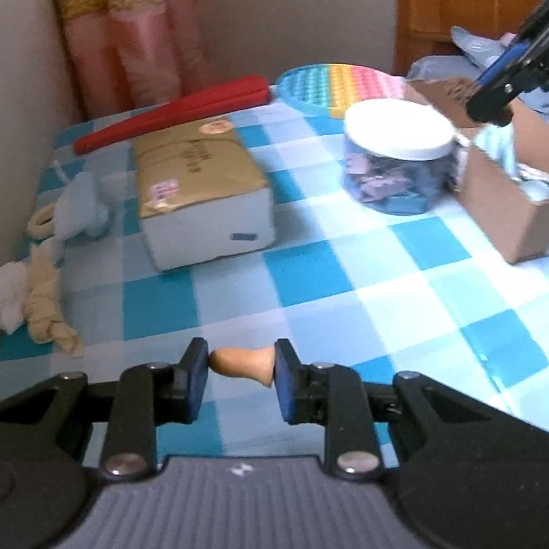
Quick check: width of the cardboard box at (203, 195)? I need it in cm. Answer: 9.3 centimetres
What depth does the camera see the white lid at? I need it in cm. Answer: 30.3 centimetres
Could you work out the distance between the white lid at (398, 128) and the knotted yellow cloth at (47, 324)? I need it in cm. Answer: 31.5 centimetres
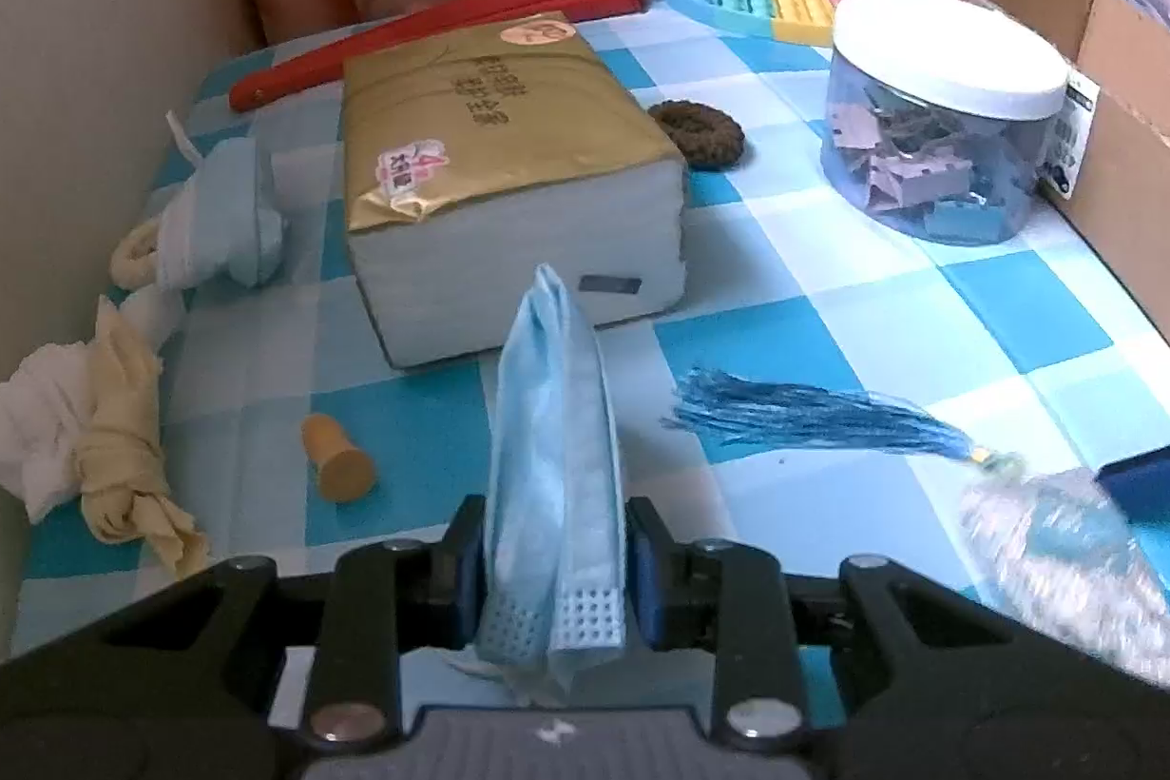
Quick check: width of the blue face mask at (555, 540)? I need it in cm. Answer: 2.5 centimetres
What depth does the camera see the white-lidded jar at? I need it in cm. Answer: 20.4 centimetres
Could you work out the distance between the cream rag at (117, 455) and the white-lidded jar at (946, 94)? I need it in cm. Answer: 28.6 centimetres
